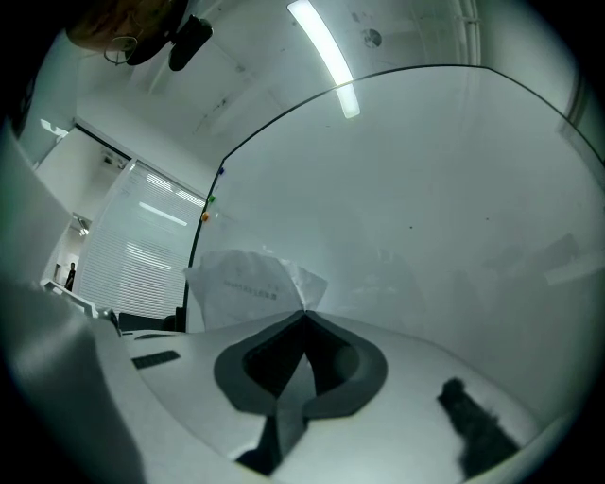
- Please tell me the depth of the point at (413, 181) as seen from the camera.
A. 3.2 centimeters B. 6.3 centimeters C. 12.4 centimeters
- C
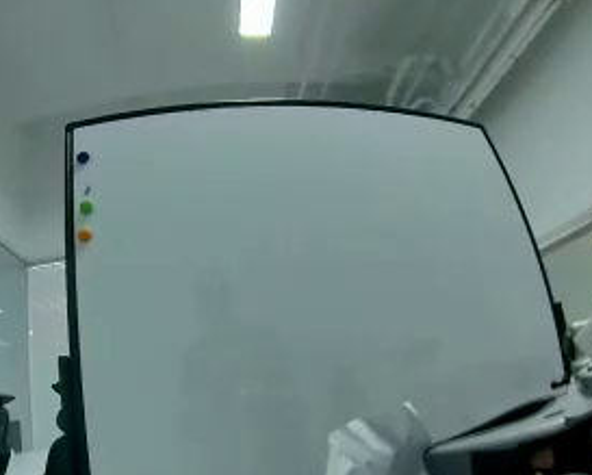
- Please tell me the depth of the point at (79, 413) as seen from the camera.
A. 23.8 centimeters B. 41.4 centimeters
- B
